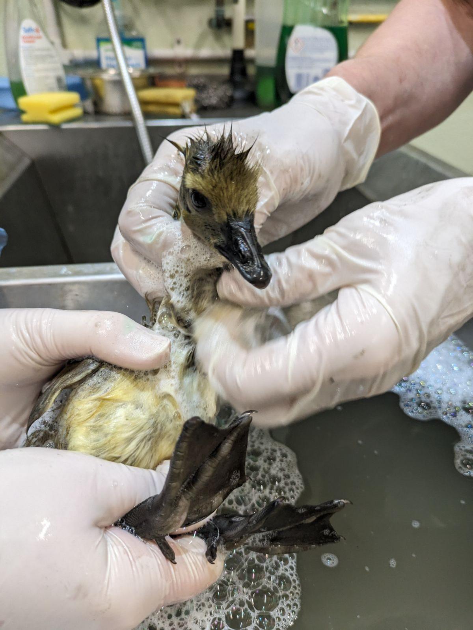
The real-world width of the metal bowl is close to 120 millimetres.
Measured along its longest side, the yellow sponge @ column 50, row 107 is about 110 millimetres.
